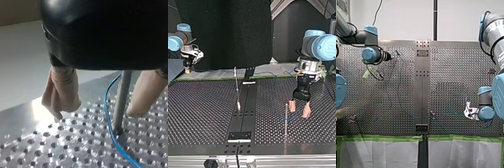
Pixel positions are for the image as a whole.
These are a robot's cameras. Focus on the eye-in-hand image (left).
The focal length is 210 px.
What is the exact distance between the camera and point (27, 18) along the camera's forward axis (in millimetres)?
2546

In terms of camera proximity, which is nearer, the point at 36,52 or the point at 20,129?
the point at 20,129

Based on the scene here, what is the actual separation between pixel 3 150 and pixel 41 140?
0.140 feet

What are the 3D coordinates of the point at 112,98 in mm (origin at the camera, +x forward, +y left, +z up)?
(330, -44, -24)

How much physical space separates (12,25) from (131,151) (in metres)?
2.604

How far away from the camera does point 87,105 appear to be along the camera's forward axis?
12.40 inches

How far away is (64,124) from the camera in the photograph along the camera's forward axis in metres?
0.282

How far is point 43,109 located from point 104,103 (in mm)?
89

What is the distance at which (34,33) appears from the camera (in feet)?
7.919

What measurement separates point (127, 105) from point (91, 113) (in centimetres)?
5.9

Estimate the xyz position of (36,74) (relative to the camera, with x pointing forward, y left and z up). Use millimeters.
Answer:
(1734, 379, 75)

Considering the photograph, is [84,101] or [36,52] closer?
[84,101]

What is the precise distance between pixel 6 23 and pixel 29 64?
81.4 cm

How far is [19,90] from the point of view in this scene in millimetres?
1561

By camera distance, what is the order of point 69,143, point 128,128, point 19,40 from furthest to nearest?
1. point 19,40
2. point 128,128
3. point 69,143

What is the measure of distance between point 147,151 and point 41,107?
155 mm

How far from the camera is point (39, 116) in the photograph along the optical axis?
292 mm

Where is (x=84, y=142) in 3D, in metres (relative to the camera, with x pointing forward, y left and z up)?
(0.258, -0.001, -0.071)

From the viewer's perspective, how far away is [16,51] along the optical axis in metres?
2.048

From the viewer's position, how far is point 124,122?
0.287 m

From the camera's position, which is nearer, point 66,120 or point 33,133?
point 33,133

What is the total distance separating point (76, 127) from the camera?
0.277 metres

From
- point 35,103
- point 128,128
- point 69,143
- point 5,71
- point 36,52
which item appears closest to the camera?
point 69,143
